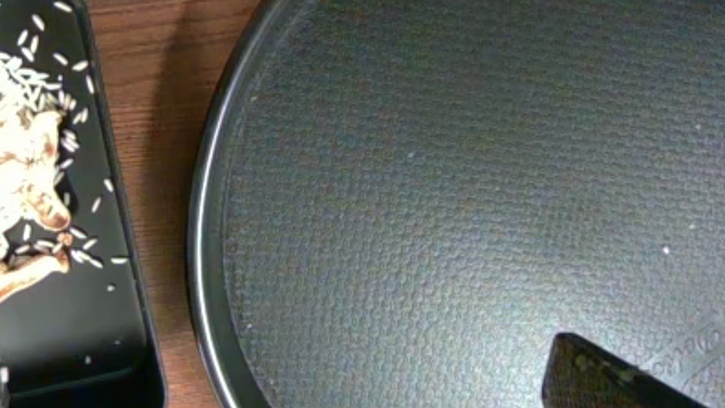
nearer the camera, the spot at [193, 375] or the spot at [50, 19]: the spot at [50, 19]
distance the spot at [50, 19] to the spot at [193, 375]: 16.7 cm
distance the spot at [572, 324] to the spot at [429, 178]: 11.2 cm
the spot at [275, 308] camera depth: 27.0 cm
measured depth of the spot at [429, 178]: 27.4 cm
